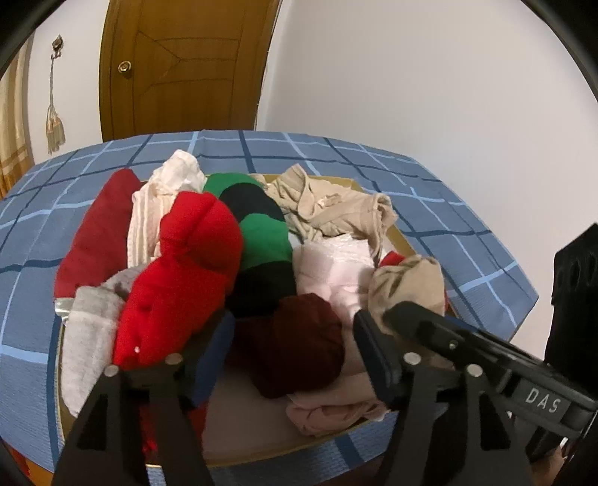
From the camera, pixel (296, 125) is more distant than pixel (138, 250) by 929 millimeters.
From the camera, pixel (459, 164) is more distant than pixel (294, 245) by 308 millimeters.
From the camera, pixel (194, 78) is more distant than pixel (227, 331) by 709 millimeters.
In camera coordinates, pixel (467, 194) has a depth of 538 millimeters.
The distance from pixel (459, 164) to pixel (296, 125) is 830 millimeters.
